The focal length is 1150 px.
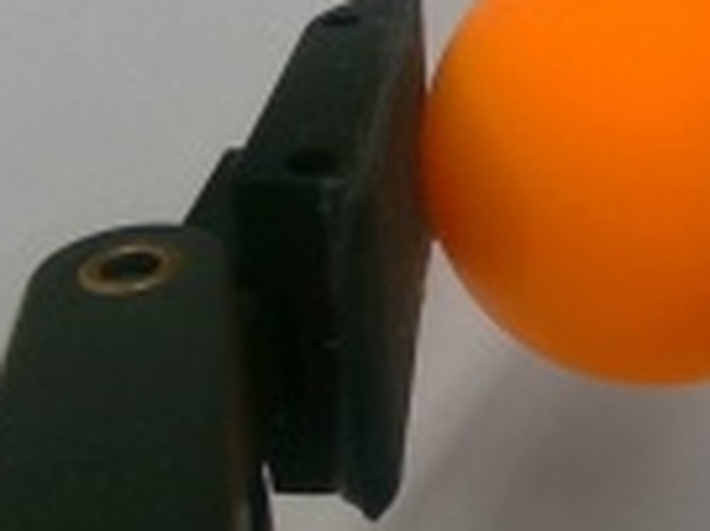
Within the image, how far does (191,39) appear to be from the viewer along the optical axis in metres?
0.17

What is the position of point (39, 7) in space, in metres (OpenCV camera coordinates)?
(-0.045, -0.038, 0.176)

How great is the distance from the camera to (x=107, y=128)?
0.544 ft

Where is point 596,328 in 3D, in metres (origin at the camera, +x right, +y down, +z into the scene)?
(0.020, 0.005, 0.092)

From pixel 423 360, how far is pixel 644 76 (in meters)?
0.07

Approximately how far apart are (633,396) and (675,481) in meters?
0.01

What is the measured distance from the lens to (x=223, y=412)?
0.07 meters

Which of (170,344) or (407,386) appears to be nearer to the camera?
(170,344)

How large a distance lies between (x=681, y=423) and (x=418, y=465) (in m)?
0.03

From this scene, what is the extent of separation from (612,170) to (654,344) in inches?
0.59

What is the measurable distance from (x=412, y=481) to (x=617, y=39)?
0.07 meters

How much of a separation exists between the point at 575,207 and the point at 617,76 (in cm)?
1.1

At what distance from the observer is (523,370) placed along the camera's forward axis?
0.15 m

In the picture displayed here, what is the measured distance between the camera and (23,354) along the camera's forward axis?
74mm

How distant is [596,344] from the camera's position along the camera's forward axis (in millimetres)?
94

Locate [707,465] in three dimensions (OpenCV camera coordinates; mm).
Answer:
(44, 25, 139)

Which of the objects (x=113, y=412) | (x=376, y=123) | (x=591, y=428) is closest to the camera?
(x=113, y=412)

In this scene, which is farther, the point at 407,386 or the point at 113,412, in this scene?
the point at 407,386

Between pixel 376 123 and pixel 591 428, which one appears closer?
pixel 376 123

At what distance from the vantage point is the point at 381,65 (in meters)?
0.10

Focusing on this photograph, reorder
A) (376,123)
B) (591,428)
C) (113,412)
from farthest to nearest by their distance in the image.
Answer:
1. (591,428)
2. (376,123)
3. (113,412)

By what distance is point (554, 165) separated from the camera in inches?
3.52

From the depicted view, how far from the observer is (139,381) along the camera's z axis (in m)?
0.07
